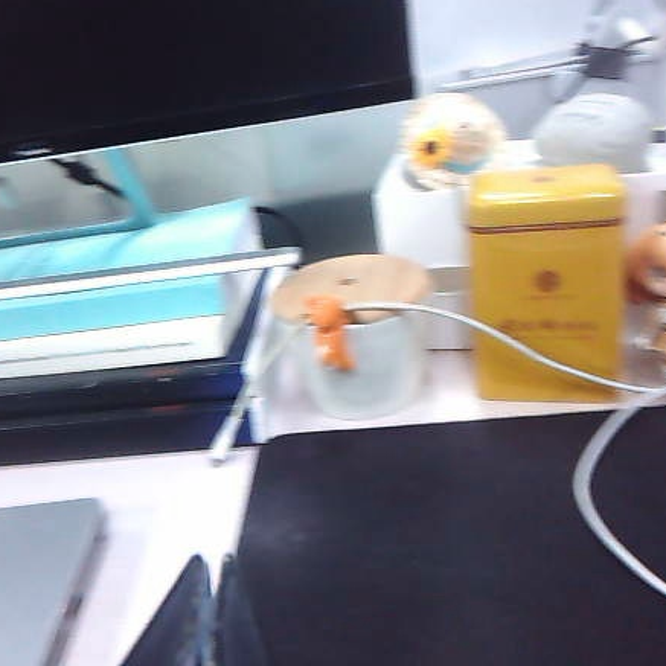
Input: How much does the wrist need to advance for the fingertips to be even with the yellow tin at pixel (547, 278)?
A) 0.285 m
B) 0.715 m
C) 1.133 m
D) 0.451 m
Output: A
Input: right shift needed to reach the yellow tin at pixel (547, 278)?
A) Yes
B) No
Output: A
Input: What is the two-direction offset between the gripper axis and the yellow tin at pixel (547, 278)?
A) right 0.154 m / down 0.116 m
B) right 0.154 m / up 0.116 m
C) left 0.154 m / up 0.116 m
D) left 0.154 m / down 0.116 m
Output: A
